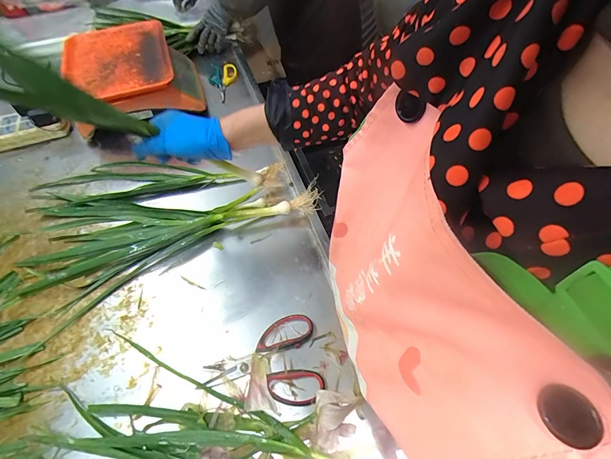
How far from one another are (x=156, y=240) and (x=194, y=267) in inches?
7.25

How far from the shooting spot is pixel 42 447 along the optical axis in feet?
1.382

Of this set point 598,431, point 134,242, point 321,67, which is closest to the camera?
point 598,431

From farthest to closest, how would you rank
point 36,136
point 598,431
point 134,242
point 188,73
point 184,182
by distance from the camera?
1. point 188,73
2. point 36,136
3. point 184,182
4. point 134,242
5. point 598,431

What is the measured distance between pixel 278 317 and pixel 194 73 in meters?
0.720

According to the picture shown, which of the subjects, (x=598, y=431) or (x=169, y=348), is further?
(x=169, y=348)

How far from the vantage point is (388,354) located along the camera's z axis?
26.8 centimetres

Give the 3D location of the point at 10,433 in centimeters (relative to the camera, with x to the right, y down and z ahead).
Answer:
(-40.8, 28.3, 45.2)

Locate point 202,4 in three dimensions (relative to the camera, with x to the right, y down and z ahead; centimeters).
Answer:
(-36.1, -78.6, 113.9)

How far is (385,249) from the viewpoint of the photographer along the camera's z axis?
21.7cm

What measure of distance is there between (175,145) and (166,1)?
97.4 centimetres

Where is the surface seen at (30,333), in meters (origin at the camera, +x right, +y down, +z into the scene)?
(-0.440, 0.166, 0.521)

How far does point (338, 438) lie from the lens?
0.422 m

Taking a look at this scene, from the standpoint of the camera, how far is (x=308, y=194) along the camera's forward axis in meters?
0.615

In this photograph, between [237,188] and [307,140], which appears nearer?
[307,140]

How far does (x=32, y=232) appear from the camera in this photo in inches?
24.10

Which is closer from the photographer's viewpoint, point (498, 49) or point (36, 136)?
point (498, 49)

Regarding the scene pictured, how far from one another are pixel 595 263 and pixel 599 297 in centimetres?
1.3

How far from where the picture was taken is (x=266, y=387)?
0.472 meters

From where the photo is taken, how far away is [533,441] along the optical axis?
15.4 cm

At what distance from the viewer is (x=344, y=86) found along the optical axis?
0.423 m

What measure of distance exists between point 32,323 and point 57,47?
2.798ft

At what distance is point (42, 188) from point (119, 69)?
30.4cm
